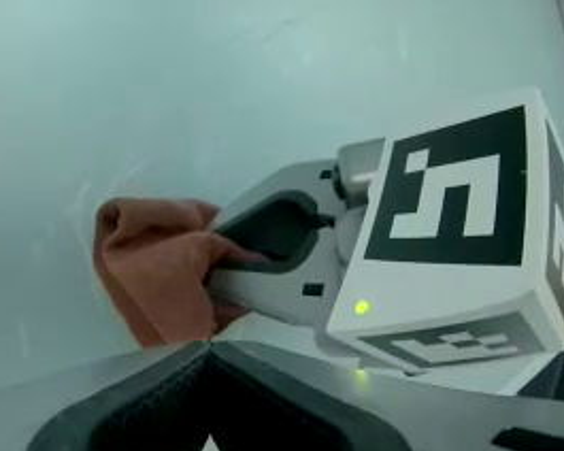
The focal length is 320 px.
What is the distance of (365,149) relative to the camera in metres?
0.140

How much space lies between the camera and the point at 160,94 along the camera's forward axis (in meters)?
0.208

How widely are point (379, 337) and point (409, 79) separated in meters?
0.329

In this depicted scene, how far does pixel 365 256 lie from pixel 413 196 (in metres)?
0.026

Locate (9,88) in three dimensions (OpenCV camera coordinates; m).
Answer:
(-0.179, -0.091, 0.152)

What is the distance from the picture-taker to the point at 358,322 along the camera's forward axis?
0.337 ft

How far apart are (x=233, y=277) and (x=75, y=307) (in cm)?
11.9

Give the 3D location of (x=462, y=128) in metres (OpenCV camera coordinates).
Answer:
(0.064, -0.032, 0.108)

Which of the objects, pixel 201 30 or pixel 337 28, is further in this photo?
pixel 337 28

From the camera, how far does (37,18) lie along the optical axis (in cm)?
15.3

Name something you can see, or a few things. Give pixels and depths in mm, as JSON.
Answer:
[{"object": "cloth", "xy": [152, 262], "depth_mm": 161}]

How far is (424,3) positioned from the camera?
1.169 feet

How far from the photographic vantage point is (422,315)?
0.091 metres

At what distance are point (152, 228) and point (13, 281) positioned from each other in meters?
0.111

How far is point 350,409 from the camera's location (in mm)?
71

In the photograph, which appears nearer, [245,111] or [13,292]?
[13,292]

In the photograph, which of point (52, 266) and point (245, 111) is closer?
point (52, 266)

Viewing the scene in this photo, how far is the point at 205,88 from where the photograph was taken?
0.225m
